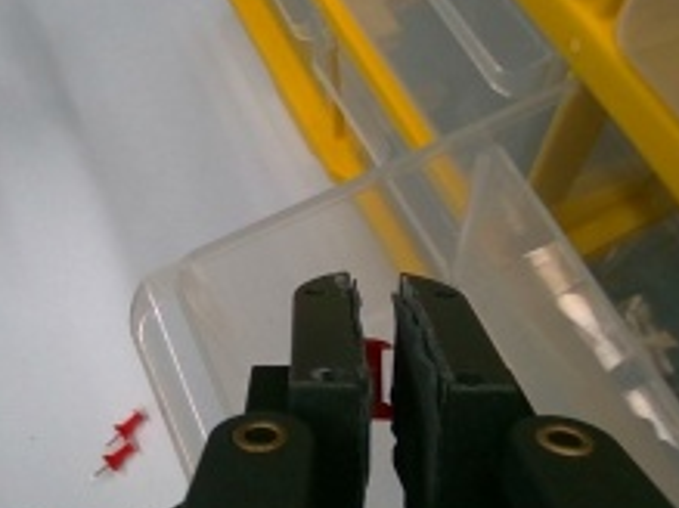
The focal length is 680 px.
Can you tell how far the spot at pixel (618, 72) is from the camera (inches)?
Roughly 4.9 inches from the viewpoint.
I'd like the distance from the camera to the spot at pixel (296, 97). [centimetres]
Estimated at 35.8 centimetres.
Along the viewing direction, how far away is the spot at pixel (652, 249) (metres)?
I'd say 0.222 metres.
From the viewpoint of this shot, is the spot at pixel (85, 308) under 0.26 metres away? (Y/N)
N
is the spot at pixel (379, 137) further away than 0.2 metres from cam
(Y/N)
Y
